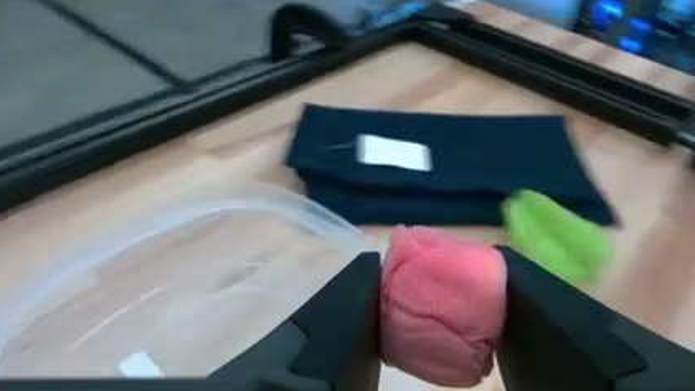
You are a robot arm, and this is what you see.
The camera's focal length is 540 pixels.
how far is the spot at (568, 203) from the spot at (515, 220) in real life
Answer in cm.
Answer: 7.5 centimetres
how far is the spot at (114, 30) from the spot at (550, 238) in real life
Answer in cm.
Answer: 275.4 centimetres
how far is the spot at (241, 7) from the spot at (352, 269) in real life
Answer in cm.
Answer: 315.0 centimetres
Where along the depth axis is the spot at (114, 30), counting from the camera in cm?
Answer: 263.0 centimetres
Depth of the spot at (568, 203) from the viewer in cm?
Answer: 38.5 centimetres
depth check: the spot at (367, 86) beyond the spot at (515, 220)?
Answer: Yes
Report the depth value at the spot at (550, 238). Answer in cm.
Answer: 31.6 centimetres
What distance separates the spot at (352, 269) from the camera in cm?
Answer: 9.6 centimetres
